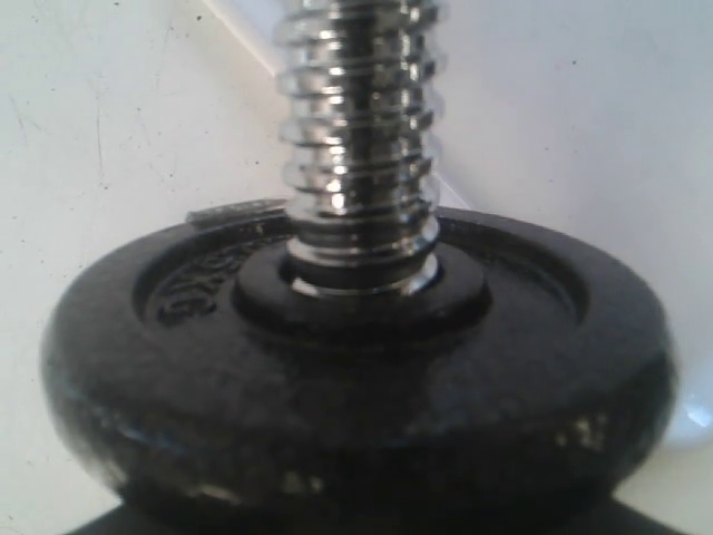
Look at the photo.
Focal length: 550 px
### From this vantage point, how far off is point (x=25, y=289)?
Looks like 18.0 cm.

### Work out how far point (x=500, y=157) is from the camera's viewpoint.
It's roughly 19.5 cm from the lens.

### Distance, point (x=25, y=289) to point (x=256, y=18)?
The distance is about 11.5 cm.

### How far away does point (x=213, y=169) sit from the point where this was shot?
It's about 17.8 cm away.

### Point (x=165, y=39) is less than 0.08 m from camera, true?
no

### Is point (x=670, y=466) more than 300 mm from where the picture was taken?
no

